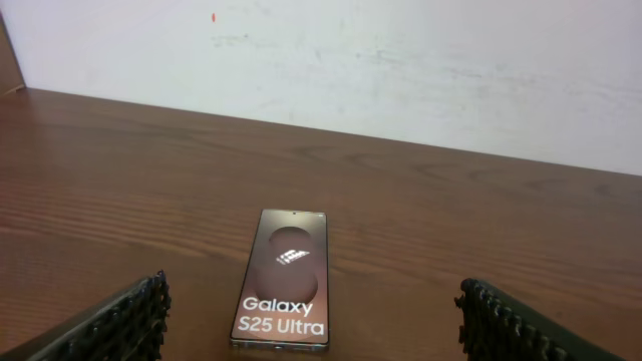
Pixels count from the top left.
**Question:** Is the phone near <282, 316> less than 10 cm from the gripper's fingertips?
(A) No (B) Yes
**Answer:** (A) No

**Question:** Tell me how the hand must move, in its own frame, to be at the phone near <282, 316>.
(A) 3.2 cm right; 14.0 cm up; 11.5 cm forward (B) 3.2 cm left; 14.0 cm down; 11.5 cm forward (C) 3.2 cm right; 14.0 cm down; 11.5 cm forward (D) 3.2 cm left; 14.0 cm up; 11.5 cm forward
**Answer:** (B) 3.2 cm left; 14.0 cm down; 11.5 cm forward

